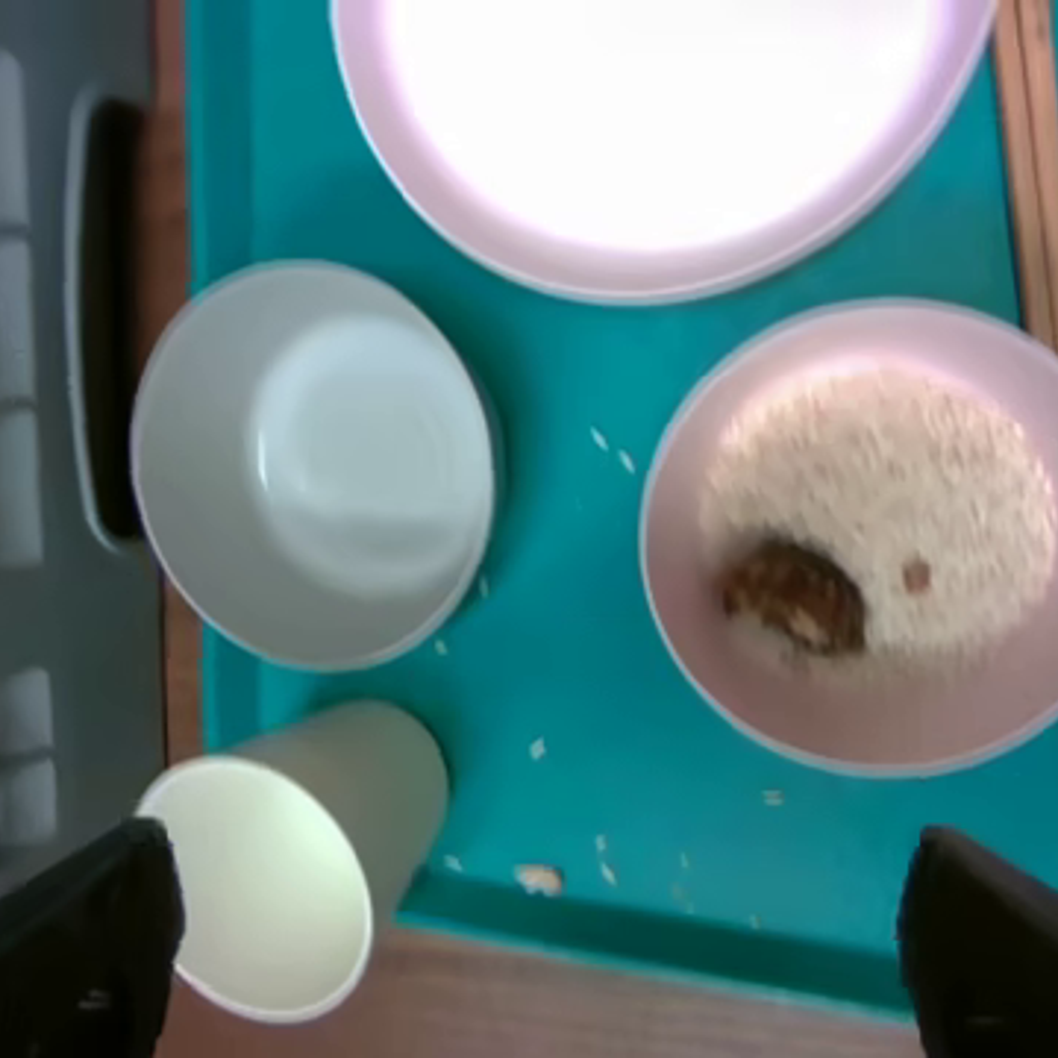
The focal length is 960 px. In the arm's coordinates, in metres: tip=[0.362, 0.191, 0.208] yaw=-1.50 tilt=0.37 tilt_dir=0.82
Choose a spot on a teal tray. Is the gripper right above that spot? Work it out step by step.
Teal tray: at (750, 900)
Going straight down, the gripper lands at: (710, 541)
Gap right in the image ≈ 0.017 m
Gap up in the image ≈ -0.120 m
Image right, in the arm's axes = (cos(yaw), sin(yaw)) = (cos(-1.50), sin(-1.50)) = (0.071, -0.997)
Image up, in the arm's axes = (-sin(yaw), cos(yaw)) = (0.997, 0.071)
Move = gap right × image right + gap up × image up = 0.017 × (0.071, -0.997) + (-0.120) × (0.997, 0.071) = (-0.118, -0.025) m
Goal = tip + move = (0.362, 0.191) + (-0.118, -0.025) = (0.244, 0.166) m
Distance to move = √((-0.118)² + (-0.025)²) = 0.121 m
Lined up (within 0.02 m)? 0.121 ≥ 0.02, so no
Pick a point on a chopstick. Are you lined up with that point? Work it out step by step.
Chopstick: at (1044, 248)
Going straight down, the gripper lands at: (710, 541)
Gap right in the image ≈ 0.086 m
Gap up in the image ≈ 0.082 m
Image right, in the arm's axes = (cos(yaw), sin(yaw)) = (cos(-1.50), sin(-1.50)) = (0.071, -0.997)
Image up, in the arm's axes = (-sin(yaw), cos(yaw)) = (0.997, 0.071)
Move = gap right × image right + gap up × image up = 0.086 × (0.071, -0.997) + 0.082 × (0.997, 0.071) = (0.088, -0.080) m
Goal = tip + move = (0.362, 0.191) + (0.088, -0.080) = (0.450, 0.111) m
Distance to move = √(0.088² + (-0.080)²) = 0.119 m
Lined up (within 0.02 m)? 0.119 ≥ 0.02, so no
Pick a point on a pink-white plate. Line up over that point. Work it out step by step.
Pink-white plate: at (639, 145)
Going straight down, the gripper lands at: (710, 541)
Gap right in the image ≈ -0.025 m
Gap up in the image ≈ 0.115 m
Image right, in the arm's axes = (cos(yaw), sin(yaw)) = (cos(-1.50), sin(-1.50)) = (0.071, -0.997)
Image up, in the arm's axes = (-sin(yaw), cos(yaw)) = (0.997, 0.071)
Move = gap right × image right + gap up × image up = -0.025 × (0.071, -0.997) + 0.115 × (0.997, 0.071) = (0.113, 0.033) m
Goal = tip + move = (0.362, 0.191) + (0.113, 0.033) = (0.475, 0.224) m
Distance to move = √(0.113² + 0.033²) = 0.118 m
Lined up before the move (within 0.02 m)? 0.118 ≥ 0.02, so no
